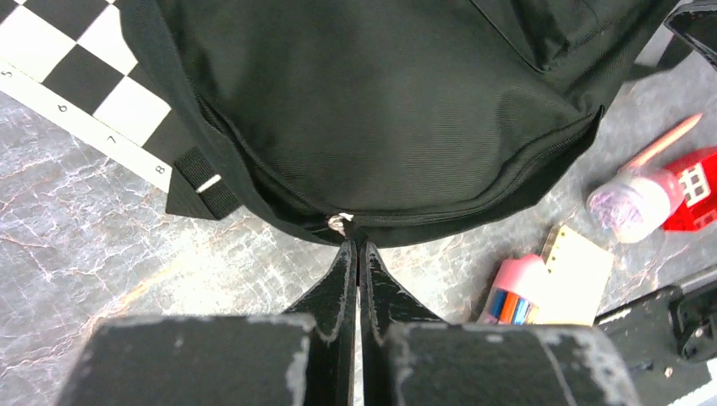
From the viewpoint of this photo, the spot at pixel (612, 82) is 0.225 metres away.
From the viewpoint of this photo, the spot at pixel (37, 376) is 0.240 metres away.
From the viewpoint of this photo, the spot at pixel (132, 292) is 0.258 metres away.
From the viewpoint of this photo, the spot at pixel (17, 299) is 0.239 metres away.
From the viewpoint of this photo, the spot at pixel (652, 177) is 0.331 metres away.
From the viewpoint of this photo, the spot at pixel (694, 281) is 0.411 metres away.
